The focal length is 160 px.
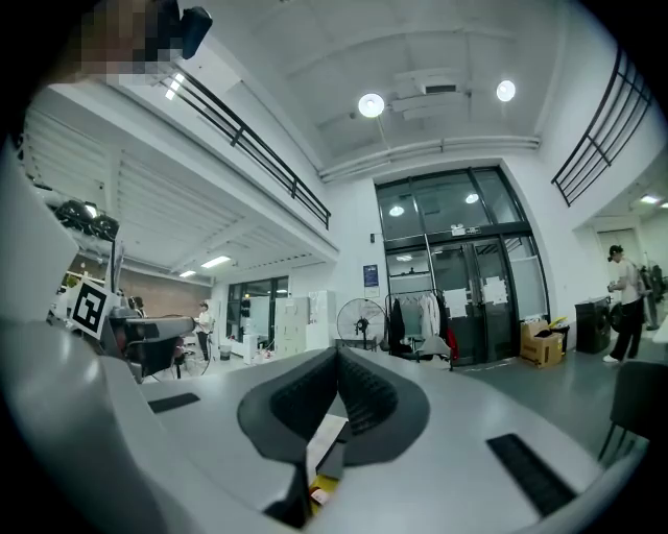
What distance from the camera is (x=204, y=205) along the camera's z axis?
73.16 inches

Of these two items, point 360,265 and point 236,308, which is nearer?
point 360,265

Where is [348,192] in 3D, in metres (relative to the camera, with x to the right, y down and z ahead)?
(0.298, -2.223, 4.199)

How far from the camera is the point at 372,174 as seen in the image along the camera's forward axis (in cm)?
401.6

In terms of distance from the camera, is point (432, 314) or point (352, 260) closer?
point (432, 314)

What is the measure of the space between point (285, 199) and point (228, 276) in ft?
17.247

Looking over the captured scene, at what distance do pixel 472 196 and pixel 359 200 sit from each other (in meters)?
3.064

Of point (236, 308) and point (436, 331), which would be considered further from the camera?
point (236, 308)

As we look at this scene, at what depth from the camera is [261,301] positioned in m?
4.947

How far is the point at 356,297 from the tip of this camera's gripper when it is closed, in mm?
3348

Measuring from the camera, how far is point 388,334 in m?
2.867

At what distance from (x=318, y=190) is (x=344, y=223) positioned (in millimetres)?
1258

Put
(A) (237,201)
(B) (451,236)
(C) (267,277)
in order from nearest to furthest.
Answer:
(A) (237,201), (B) (451,236), (C) (267,277)

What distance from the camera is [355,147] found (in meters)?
4.178

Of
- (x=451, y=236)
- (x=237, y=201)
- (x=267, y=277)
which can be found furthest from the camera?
(x=267, y=277)

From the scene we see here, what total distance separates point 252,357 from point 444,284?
17.969ft

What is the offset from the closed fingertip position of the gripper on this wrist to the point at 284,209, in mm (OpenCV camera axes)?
(-780, -965, 2077)

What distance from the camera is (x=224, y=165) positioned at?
1.325 metres

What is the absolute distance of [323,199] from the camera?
424.8 cm

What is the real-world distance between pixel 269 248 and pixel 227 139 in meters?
2.385

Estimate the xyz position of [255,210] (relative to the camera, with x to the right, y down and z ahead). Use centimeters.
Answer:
(-100.5, -73.9, 173.0)

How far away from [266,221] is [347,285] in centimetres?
218.5

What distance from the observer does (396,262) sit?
3573mm

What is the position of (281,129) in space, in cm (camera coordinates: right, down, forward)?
(-129.3, -324.0, 279.9)

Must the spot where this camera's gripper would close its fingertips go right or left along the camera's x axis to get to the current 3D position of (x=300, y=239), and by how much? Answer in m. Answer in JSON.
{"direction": "left", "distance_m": 0.619}

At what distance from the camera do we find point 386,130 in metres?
3.445

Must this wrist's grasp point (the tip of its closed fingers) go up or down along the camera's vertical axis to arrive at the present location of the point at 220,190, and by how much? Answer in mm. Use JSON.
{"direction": "up", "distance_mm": 903}
